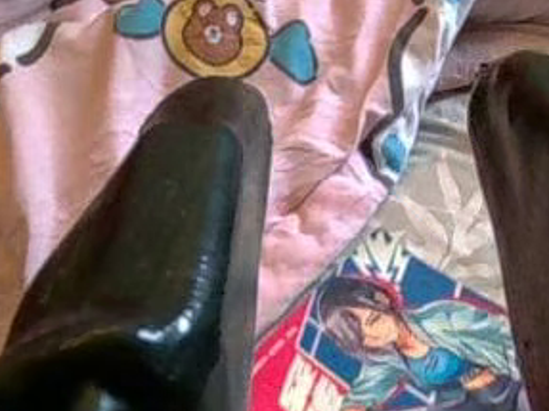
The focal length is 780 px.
Question: What is the Euclidean distance between the spot at <75, 155> and the spot at <406, 125>? Report lengths in mm. No need to be exact.
Answer: 216

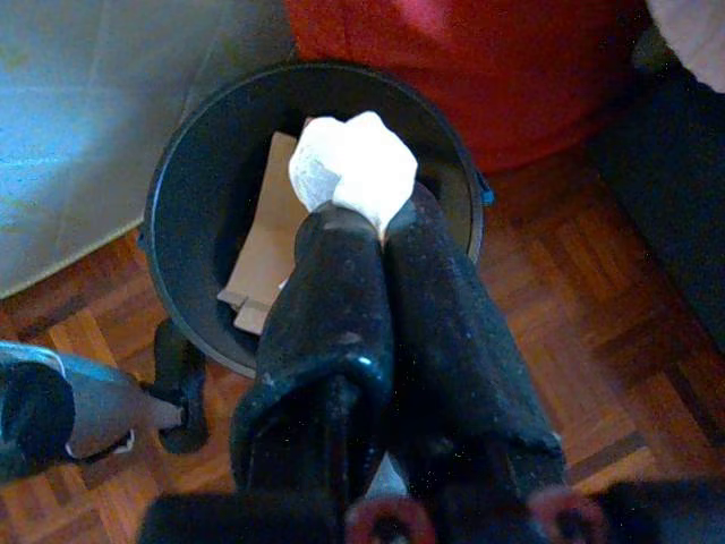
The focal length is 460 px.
Question: What is the Euclidean distance between the black waste bin at pixel <181, 228> and the spot at <591, 290>? Report lengths in mm. No need to be exact.
Answer: 547

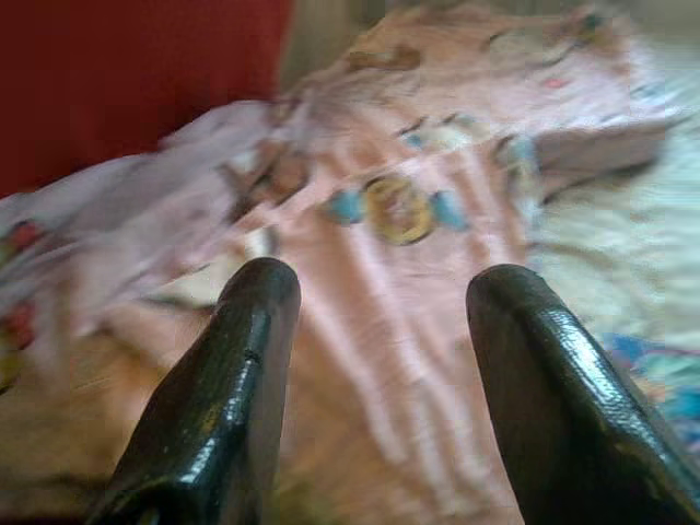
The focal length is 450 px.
Question: What is the Euclidean distance between the hanging blanket at pixel <394, 318> and the spot at <312, 144>? Report lengths in mm. No need to be exact.
Answer: 348

